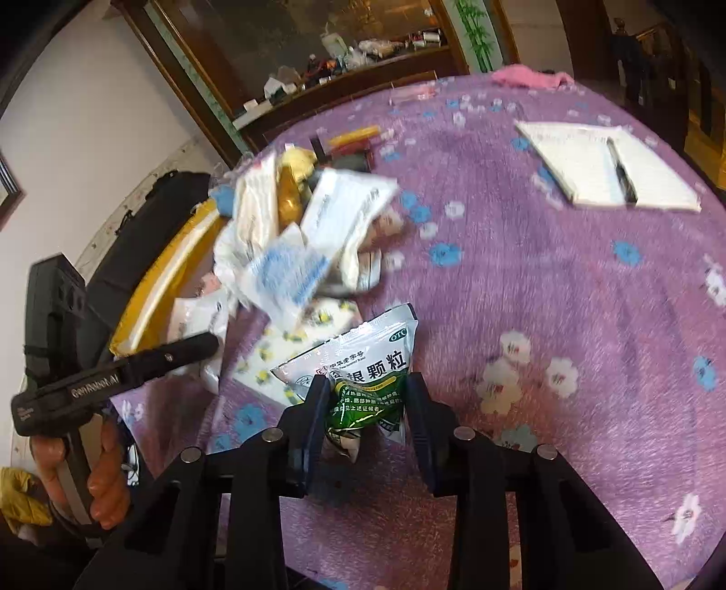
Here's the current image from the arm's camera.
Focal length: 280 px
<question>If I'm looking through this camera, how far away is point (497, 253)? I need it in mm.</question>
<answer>161 mm</answer>
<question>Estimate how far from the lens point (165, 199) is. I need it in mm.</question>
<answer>1119 mm</answer>
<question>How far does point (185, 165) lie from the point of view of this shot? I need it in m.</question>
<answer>1.374 m</answer>
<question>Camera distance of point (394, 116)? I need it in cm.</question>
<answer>40.4 cm</answer>
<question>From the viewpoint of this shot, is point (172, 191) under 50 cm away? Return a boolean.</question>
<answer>false</answer>
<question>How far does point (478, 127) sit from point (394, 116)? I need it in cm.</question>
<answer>19.0 cm</answer>
